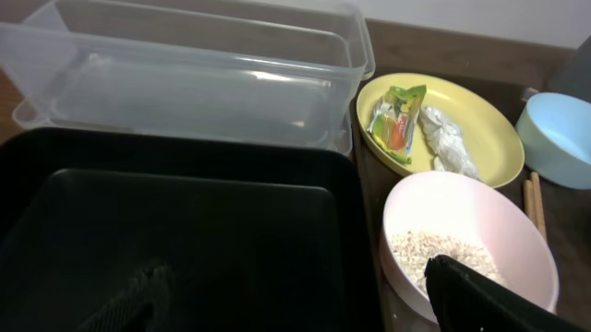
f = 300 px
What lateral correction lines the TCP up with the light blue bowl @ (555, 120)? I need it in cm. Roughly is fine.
right 31
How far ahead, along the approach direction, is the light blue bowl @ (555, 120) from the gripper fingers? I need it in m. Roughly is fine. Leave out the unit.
0.27
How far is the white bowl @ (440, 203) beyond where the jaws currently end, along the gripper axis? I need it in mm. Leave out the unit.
145
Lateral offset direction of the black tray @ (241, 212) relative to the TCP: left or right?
left
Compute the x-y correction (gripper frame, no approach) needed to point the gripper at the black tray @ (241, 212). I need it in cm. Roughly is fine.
left 5 and down 7
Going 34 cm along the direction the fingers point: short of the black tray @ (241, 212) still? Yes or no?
No
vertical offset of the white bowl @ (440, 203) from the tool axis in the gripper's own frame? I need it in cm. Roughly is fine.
down 7
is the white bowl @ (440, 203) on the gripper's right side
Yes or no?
Yes
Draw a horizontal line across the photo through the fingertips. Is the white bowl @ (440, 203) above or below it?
Above
